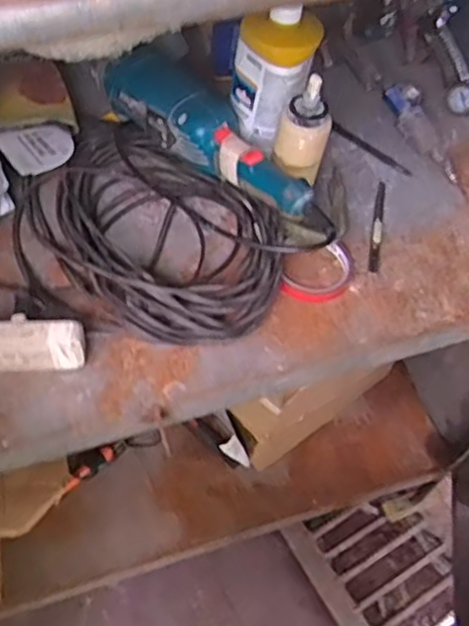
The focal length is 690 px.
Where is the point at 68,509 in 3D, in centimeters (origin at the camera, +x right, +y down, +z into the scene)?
(-27.3, 31.7, 113.7)

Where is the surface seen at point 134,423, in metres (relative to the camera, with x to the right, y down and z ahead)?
(-0.097, 0.105, 0.665)

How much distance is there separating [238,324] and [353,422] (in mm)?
666

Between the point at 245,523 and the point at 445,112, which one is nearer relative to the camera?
the point at 445,112

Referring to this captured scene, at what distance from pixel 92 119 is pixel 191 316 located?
0.37 m

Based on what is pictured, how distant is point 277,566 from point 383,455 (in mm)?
328

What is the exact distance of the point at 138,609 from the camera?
1342 millimetres

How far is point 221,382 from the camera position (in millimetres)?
694

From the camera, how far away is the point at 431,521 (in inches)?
58.38

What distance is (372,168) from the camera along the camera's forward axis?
87.5cm

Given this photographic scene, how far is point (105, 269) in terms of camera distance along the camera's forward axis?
707 millimetres

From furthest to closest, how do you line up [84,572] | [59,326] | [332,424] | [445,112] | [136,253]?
[332,424] → [84,572] → [445,112] → [136,253] → [59,326]

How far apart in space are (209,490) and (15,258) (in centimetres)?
61.1

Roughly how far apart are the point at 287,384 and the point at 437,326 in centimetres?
17.2

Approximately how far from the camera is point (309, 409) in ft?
3.85

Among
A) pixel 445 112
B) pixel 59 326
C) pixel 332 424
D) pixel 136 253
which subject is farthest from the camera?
pixel 332 424

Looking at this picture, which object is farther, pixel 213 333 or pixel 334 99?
pixel 334 99

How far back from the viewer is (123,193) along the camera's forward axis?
0.81 metres

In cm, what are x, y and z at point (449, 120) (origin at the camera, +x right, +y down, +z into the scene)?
(29.3, -26.5, 95.3)

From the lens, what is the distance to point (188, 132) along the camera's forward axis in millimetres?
746

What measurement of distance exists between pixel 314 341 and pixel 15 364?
0.30 meters

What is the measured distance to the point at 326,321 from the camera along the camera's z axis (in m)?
0.74

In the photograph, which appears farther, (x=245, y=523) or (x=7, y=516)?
(x=245, y=523)
